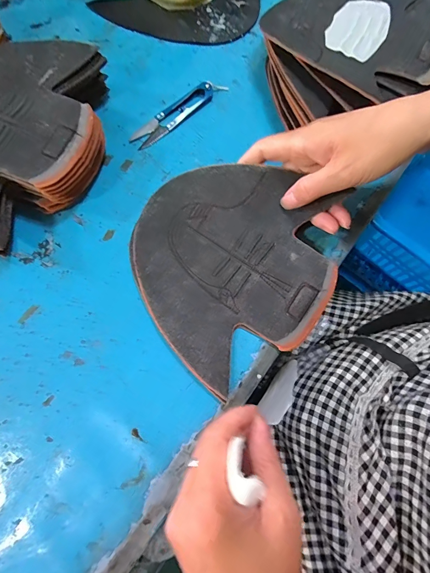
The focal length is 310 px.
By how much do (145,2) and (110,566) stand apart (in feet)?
1.893

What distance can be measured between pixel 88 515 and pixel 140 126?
1.147ft

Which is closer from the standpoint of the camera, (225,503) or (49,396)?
(225,503)

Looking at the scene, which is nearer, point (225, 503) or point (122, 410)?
point (225, 503)

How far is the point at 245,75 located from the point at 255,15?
9.7 cm

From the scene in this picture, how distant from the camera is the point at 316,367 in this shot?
1.029 feet

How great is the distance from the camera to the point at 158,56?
0.356 m

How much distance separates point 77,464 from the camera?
0.234 meters

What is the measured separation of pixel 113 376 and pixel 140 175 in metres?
0.195

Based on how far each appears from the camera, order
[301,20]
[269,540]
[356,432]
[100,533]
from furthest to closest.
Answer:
[301,20] > [356,432] > [100,533] > [269,540]

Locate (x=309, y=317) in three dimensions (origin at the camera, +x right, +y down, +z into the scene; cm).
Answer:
(8.1, 2.7, 26.4)

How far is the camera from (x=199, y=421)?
0.242 meters

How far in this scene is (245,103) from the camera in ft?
1.115

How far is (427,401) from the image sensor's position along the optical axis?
24.8 centimetres

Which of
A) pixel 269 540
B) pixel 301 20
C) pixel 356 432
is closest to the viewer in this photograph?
pixel 269 540

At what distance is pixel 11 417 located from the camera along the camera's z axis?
241mm

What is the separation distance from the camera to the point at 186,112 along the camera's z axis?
329mm

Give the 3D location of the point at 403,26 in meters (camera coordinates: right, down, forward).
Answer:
(0.190, -0.263, 0.310)

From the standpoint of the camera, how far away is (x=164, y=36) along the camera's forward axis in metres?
0.370

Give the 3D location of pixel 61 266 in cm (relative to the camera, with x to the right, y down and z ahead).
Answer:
(-13.9, -1.8, 27.9)

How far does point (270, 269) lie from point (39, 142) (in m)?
0.226

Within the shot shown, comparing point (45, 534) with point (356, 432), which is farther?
point (356, 432)

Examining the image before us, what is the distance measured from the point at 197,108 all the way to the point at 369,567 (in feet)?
1.447
